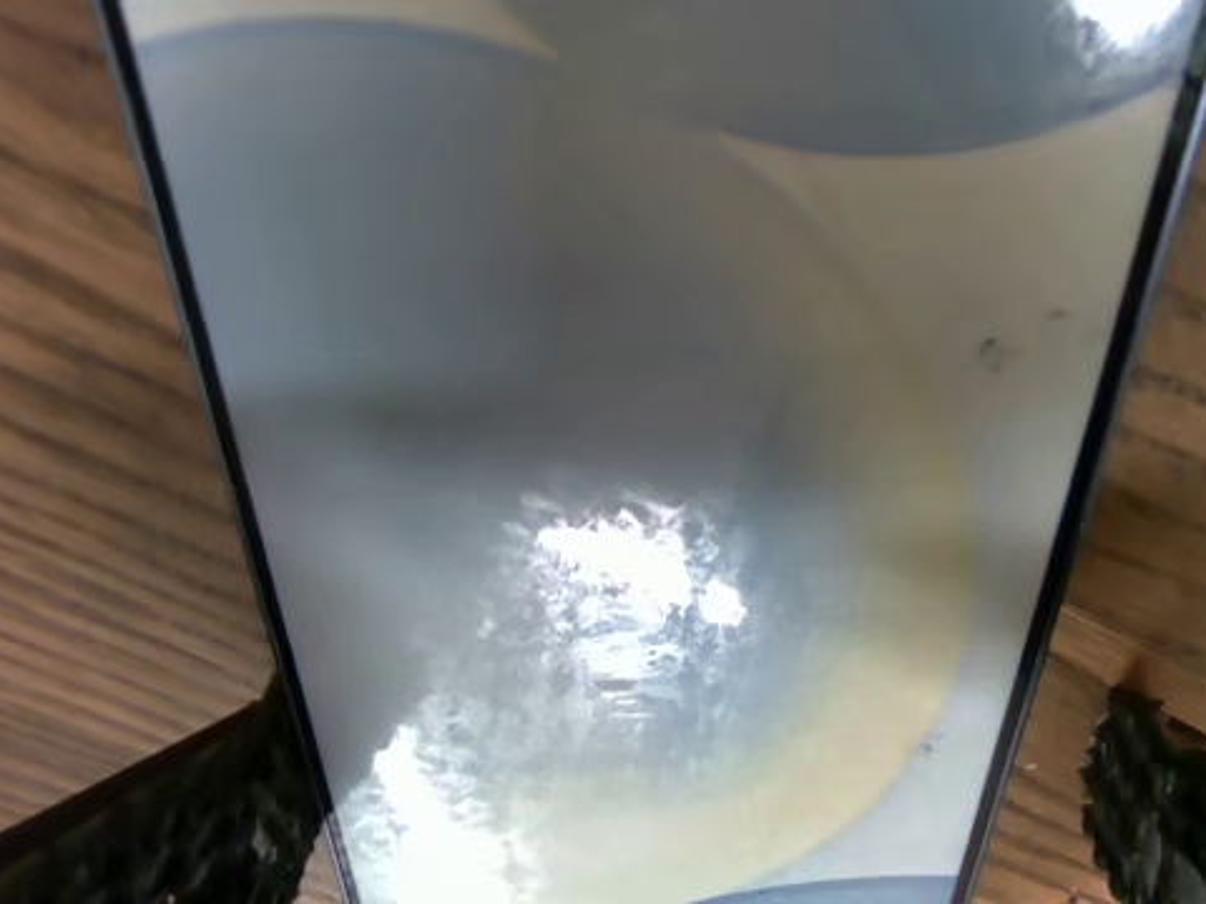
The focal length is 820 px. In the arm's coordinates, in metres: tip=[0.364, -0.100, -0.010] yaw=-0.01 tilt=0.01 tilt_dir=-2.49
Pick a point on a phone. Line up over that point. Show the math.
Phone: at (664, 277)
Spot straight below the gripper: (712, 741)
Error right in the image ~ -0.005 m
Error up in the image ~ 0.056 m
Image right, in the arm's axes = (cos(yaw), sin(yaw)) = (cos(-0.01), sin(-0.01)) = (1.000, -0.010)
Image up, in the arm's axes = (-sin(yaw), cos(yaw)) = (0.010, 1.000)
Move = error right * image right + error up * image up = -0.005 * (1.000, -0.010) + 0.056 * (0.010, 1.000) = (-0.004, 0.056) m
Goal = tip + move = (0.364, -0.100) + (-0.004, 0.056) = (0.360, -0.044) m
Distance to move = sqrt((-0.004)**2 + 0.056**2) = 0.056 m
Lined up to begin with (within 0.02 m)? 0.056 >= 0.02, so no
